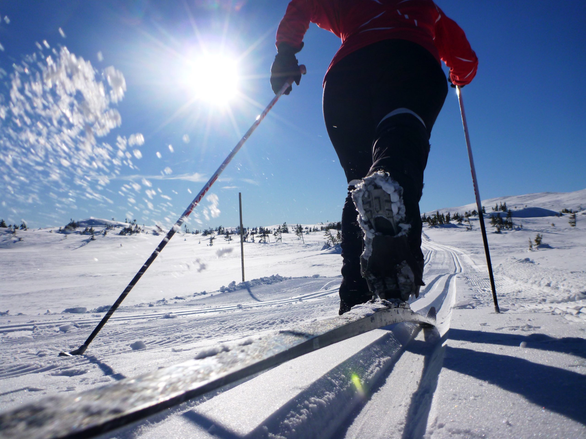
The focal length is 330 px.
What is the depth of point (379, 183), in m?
0.68
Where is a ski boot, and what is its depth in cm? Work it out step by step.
Position in the image: (386, 239)
Edge pixels: (372, 172), (399, 300)
Apparent size = sqrt((399 - 372)^2 + (300 - 172)^2) = 131 px
Real size ≈ 27.7 cm
Distance = focal length * real size / apparent size = 330 * 27.7 / 131 = 69.8 cm
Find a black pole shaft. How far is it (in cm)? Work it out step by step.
Position in the image: (477, 200)
Edge pixels: (457, 86), (498, 311)
Apparent size = sqrt((498 - 457)^2 + (311 - 86)^2) = 229 px
Real size ≈ 120.2 cm
Distance = focal length * real size / apparent size = 330 * 120.2 / 229 = 173.2 cm
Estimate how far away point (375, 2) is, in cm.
99.3
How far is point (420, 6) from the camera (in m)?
0.97
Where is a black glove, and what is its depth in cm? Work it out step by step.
Position in the image: (285, 67)
Edge pixels: (276, 93), (289, 45)
Apparent size = sqrt((289 - 276)^2 + (93 - 45)^2) = 50 px
Real size ≈ 18.1 cm
Distance = focal length * real size / apparent size = 330 * 18.1 / 50 = 119.5 cm
